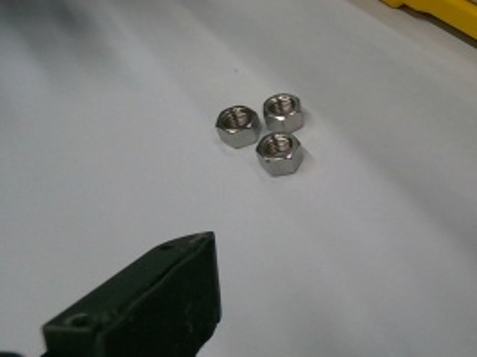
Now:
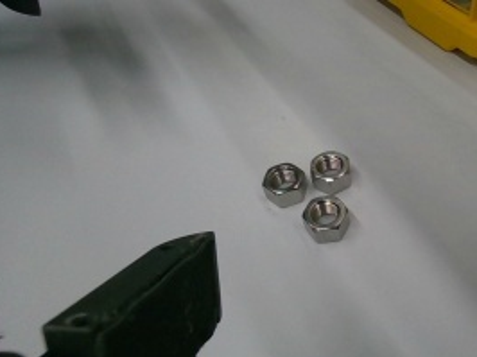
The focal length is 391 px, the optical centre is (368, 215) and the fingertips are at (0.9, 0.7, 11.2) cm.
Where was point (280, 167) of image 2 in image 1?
[233, 110]
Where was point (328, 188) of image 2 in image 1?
[281, 127]
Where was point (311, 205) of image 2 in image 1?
[264, 140]
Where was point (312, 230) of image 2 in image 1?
[267, 162]
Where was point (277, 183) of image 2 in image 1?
[230, 125]
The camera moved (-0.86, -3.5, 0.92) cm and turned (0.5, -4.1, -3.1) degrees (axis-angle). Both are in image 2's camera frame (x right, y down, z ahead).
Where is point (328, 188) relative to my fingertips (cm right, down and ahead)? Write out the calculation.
Match in image 1: (281, 127)
Lens distortion: small
With the camera's turn undone = (281, 127) rotated by (-0.5, 4.1, 3.1) degrees = (315, 128)
Parallax in y = 128 - 188 = -60 px
Pixels from centre = 128 - 215 = -87 px
Depth = (focal length × move down - pixels from centre × move ahead) / parallax = (391 × (-3.5) - (-87) × 0.92) / (-60) = (-1368.5 - (-80.04)) / (-60) = -1288.46 / (-60) = 21.5 cm
Right of the camera = (x - centre x) × depth / focal length = (328 - 368) × 21.5 / 391 = -2.2 cm
Down from the camera = (y - centre y) × depth / focal length = (188 - 215) × 21.5 / 391 = -1.5 cm
Offset = (right, down, depth) - fingertips = (-2.2, -1.5, 21.5) - (0.9, 0.7, 11.2) = (-3.1, -2.2, 10.3) cm
Between the fingers? no
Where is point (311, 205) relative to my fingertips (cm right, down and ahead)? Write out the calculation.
Match in image 1: (264, 140)
Lens distortion: small
With the camera's turn undone = (264, 140) rotated by (-0.5, 4.1, 3.1) degrees = (298, 140)
Parallax in y = 140 - 205 = -65 px
Pixels from centre = 140 - 215 = -75 px
Depth = (focal length × move down - pixels from centre × move ahead) / parallax = (391 × (-3.5) - (-75) × 0.92) / (-65) = (-1368.5 - (-69)) / (-65) = -1299.5 / (-65) = 20.0 cm
Right of the camera = (x - centre x) × depth / focal length = (311 - 368) × 20.0 / 391 = -2.9 cm
Down from the camera = (y - centre y) × depth / focal length = (205 - 215) × 20.0 / 391 = -0.5 cm
Offset = (right, down, depth) - fingertips = (-2.9, -0.5, 20.0) - (0.9, 0.7, 11.2) = (-3.8, -1.2, 8.8) cm
Between the fingers? no
